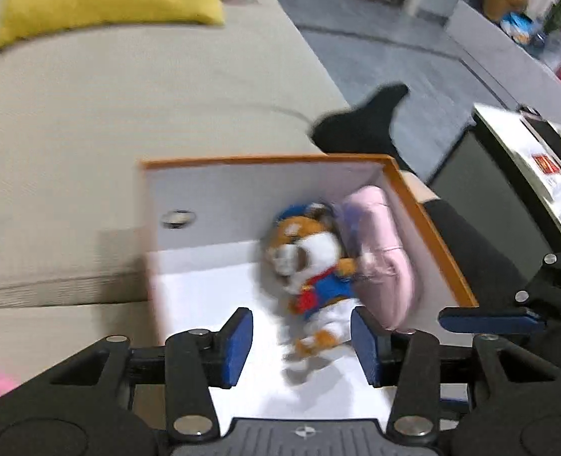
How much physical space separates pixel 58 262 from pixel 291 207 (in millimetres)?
217

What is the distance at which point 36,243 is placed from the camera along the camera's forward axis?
299 mm

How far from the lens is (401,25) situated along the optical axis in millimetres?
2062

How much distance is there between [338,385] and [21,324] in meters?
0.283

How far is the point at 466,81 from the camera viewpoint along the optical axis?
178.2cm

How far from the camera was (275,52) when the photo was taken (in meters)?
0.616

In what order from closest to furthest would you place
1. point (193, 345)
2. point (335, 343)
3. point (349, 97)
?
point (193, 345), point (335, 343), point (349, 97)

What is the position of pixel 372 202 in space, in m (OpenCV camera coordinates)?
(0.076, -0.021, 0.305)

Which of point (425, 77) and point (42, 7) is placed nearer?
point (42, 7)

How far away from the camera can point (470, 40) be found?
202.9 centimetres

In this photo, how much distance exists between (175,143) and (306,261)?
218 mm

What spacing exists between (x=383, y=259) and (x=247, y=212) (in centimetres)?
11.9

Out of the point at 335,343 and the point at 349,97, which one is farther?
the point at 349,97

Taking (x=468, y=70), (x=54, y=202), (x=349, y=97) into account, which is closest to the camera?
(x=54, y=202)

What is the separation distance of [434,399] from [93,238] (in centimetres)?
32.3

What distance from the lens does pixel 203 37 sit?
22.38 inches

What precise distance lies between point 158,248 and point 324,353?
170 millimetres

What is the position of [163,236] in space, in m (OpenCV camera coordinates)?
(-0.097, 0.007, 0.299)

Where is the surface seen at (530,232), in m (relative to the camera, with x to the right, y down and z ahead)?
(0.487, 0.008, 0.616)

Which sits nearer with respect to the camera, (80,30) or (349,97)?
(80,30)

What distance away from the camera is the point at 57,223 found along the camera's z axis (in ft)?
1.034

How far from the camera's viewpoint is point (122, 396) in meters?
0.073

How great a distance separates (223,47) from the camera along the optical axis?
0.566 metres
